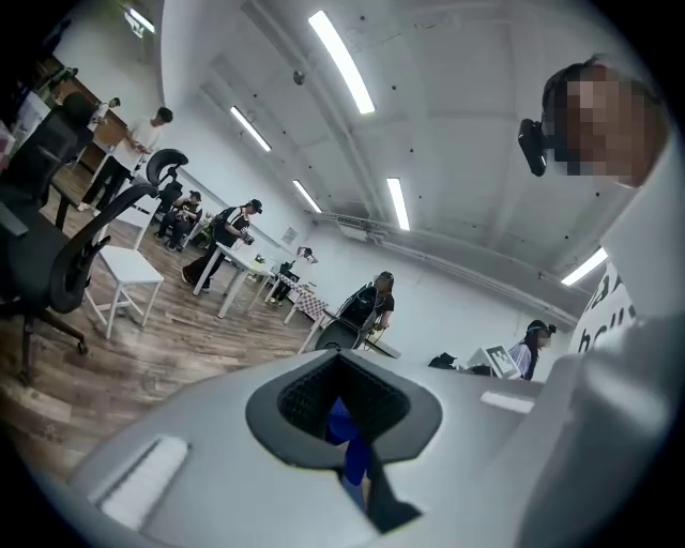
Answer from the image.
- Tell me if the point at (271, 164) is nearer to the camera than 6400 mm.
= yep
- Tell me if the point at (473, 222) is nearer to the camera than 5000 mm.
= yep
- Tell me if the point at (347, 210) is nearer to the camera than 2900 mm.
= nope
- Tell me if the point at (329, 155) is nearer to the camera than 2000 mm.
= nope
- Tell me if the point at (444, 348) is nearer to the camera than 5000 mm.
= yep
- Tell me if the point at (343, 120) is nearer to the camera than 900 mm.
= nope
